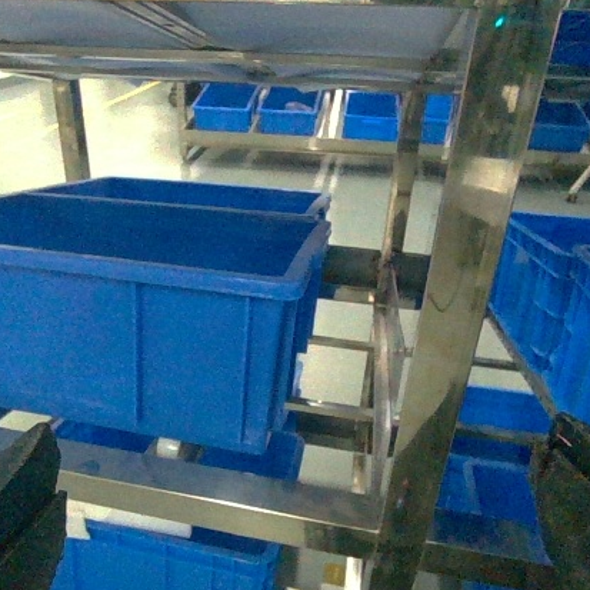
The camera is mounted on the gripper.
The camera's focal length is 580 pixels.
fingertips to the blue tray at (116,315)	43.0 cm
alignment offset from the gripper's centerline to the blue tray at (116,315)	left by 12.4 cm, down by 19.1 cm
